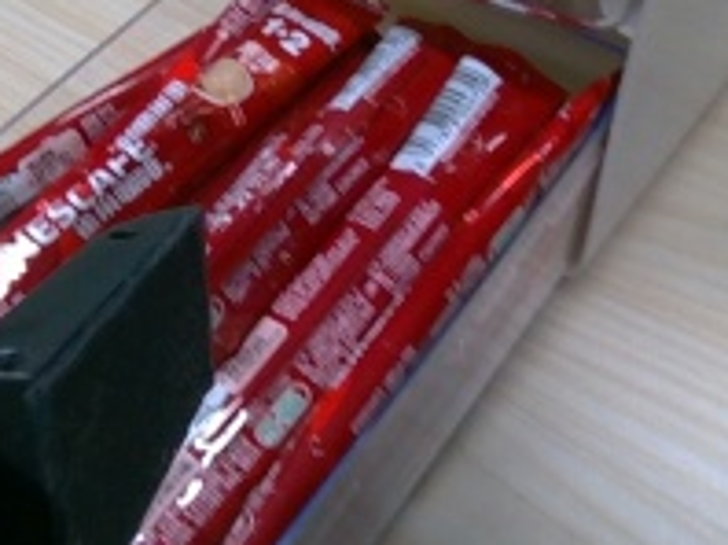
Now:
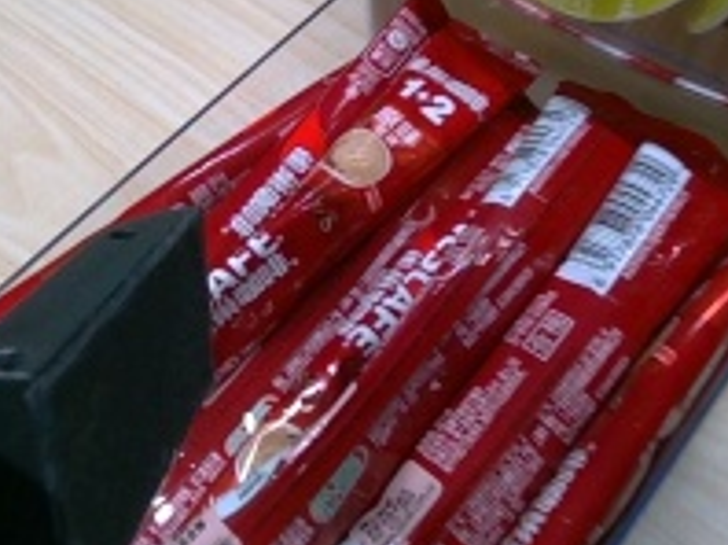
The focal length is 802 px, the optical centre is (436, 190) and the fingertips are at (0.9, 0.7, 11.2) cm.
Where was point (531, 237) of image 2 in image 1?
[366, 134]
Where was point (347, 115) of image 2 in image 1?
[218, 52]
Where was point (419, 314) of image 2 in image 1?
[270, 199]
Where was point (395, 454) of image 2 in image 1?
[252, 312]
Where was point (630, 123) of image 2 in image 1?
[455, 44]
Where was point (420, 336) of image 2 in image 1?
[266, 209]
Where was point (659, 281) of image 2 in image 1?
[473, 164]
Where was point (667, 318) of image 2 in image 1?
[479, 192]
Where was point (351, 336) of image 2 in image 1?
[216, 224]
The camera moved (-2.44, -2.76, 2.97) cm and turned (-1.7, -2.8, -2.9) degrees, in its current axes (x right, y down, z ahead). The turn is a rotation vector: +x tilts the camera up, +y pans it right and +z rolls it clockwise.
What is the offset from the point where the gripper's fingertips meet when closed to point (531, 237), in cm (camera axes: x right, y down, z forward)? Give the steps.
In image 1: (366, 134)
Lens distortion: small
With the camera's turn undone = (366, 134) rotated by (1.7, 2.8, 2.9) degrees = (409, 108)
Disparity in y = 108 − 237 = -129 px
Pixels from centre = 108 − 190 = -82 px
Depth = (focal length × move down − pixels from centre × move ahead) ÷ disparity = (802 × (-2.76) − (-82) × 2.97) ÷ (-129) = (-2213.52 − (-243.54)) ÷ (-129) = -1969.98 ÷ (-129) = 15.3 cm
Right of the camera = (x − centre x) × depth ÷ focal length = (531 − 436) × 15.3 ÷ 802 = 1.8 cm
Down from the camera = (y − centre y) × depth ÷ focal length = (237 − 190) × 15.3 ÷ 802 = 0.9 cm
Offset = (right, down, depth) − fingertips = (1.8, 0.9, 15.3) − (0.9, 0.7, 11.2) = (0.9, 0.2, 4.1) cm
Is that point where the fingertips would close? no
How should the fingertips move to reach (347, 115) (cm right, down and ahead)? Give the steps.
In image 1: (218, 52)
Lens distortion: small
With the camera's turn undone = (218, 52) rotated by (1.7, 2.8, 2.9) degrees = (266, 19)
Disparity in y = 19 − 115 = -96 px
Pixels from centre = 19 − 190 = -171 px
Depth = (focal length × move down − pixels from centre × move ahead) ÷ disparity = (802 × (-2.76) − (-171) × 2.97) ÷ (-96) = (-2213.52 − (-507.87)) ÷ (-96) = -1705.65 ÷ (-96) = 17.8 cm
Right of the camera = (x − centre x) × depth ÷ focal length = (347 − 436) × 17.8 ÷ 802 = -2.0 cm
Down from the camera = (y − centre y) × depth ÷ focal length = (115 − 190) × 17.8 ÷ 802 = -1.7 cm
Offset = (right, down, depth) − fingertips = (-2.0, -1.7, 17.8) − (0.9, 0.7, 11.2) = (-2.9, -2.4, 6.6) cm
Is that point where the fingertips would close? no
